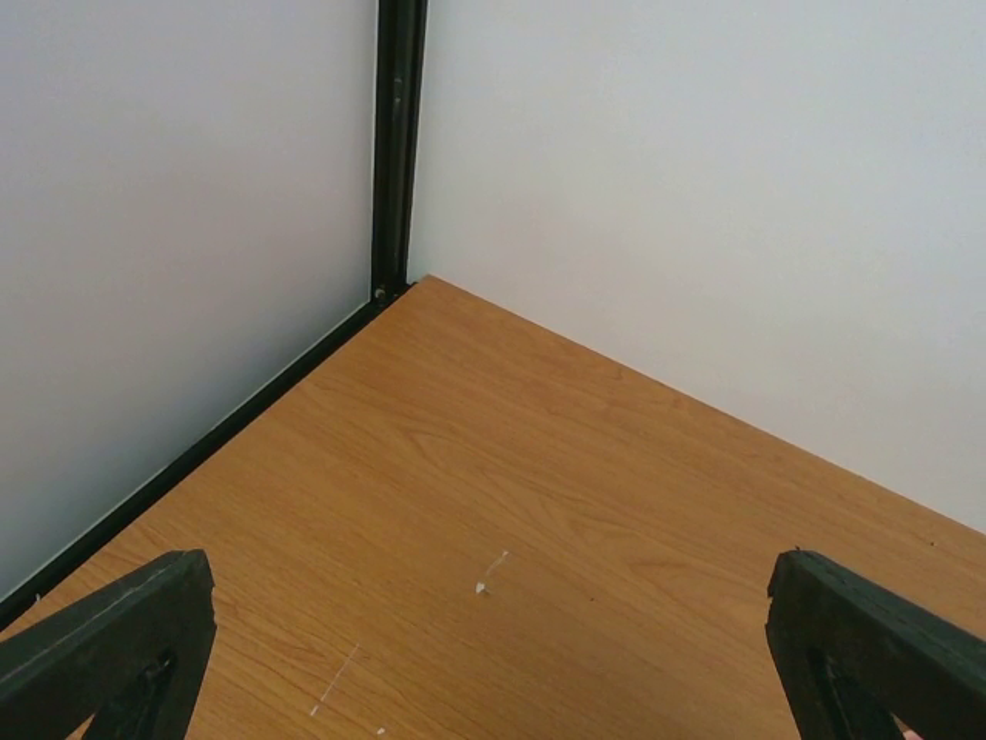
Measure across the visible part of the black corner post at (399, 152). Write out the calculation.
True size ≈ 3.8 cm
Opposite edges: (375, 151), (415, 153)
Size in pixels = √((415 − 375)² + (153 − 151)²) = 40 px
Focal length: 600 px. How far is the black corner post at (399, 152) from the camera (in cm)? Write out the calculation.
Depth = focal length × true size / size in pixels = 600 × 3.8 / 40 = 57.0 cm
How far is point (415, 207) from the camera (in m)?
0.622
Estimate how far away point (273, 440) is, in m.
0.471
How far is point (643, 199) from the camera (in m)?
0.505
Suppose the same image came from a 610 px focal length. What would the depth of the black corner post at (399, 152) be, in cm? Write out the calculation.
Depth = focal length × true size / size in pixels = 610 × 3.8 / 40 = 58.0 cm
